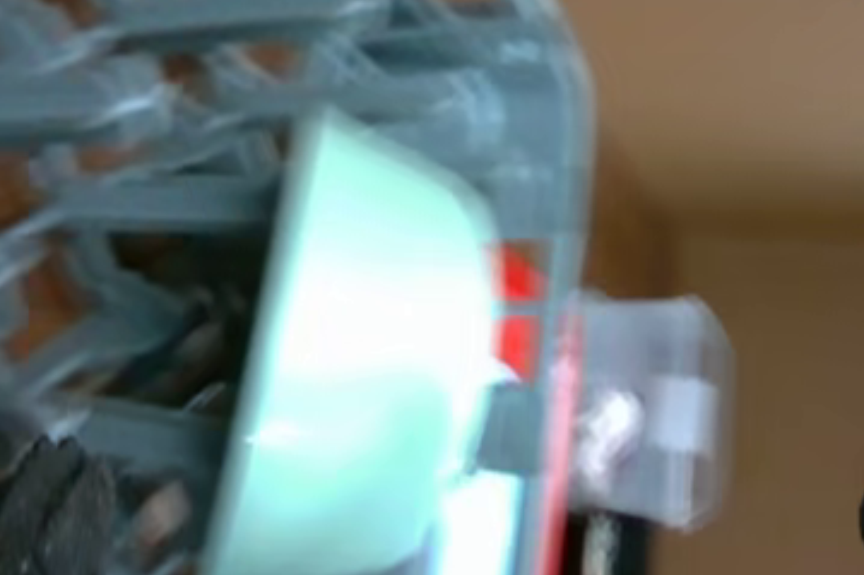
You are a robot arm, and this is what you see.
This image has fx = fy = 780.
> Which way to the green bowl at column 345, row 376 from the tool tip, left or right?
left
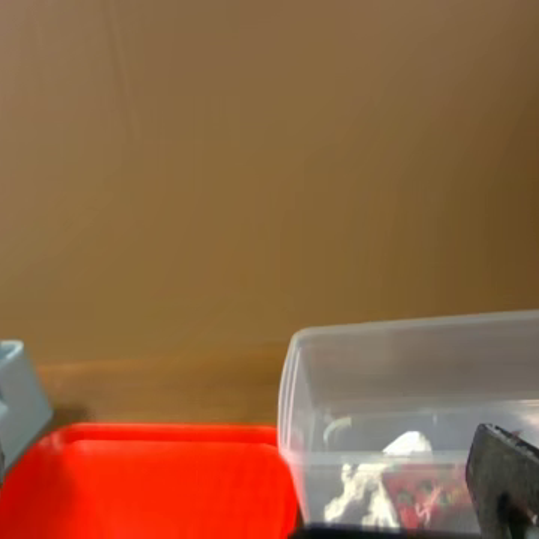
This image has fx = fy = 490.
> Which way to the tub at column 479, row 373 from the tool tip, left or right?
right
